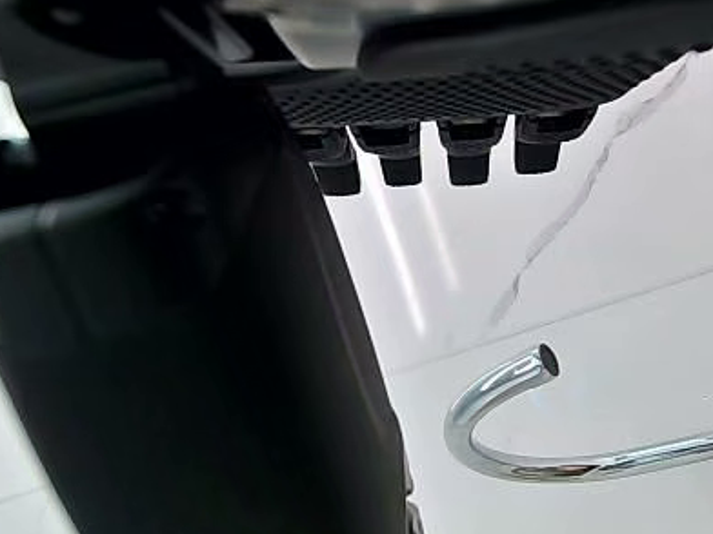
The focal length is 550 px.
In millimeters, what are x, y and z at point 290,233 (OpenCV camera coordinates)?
(-7, -3, 59)

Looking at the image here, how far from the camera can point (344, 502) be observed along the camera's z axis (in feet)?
0.206

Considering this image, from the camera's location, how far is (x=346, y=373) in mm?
65

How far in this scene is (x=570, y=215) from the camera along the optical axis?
19.98 inches

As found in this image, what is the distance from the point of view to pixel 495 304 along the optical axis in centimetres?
54.2

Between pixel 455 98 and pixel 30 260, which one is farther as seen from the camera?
pixel 455 98

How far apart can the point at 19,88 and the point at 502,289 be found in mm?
516

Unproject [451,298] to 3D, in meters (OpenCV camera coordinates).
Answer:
(0.099, 0.033, 0.563)

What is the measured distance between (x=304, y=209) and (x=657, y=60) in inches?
1.80

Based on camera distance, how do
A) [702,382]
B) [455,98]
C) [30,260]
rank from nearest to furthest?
[30,260]
[455,98]
[702,382]

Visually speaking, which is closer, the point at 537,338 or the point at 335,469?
the point at 335,469

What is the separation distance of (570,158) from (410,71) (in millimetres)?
496

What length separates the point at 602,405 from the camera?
1.617 ft

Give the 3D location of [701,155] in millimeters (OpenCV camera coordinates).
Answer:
(308, -101, 452)

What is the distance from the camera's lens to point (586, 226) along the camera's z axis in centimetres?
50.0

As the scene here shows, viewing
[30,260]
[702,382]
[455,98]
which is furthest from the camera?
[702,382]

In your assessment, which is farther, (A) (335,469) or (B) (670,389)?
(B) (670,389)

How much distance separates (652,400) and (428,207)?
0.291m

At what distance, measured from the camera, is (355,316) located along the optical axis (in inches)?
2.83

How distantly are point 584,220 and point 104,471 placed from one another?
1.674 feet

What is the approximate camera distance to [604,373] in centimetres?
49.2

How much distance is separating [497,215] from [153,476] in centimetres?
51.7

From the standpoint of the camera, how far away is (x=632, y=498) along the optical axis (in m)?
0.481
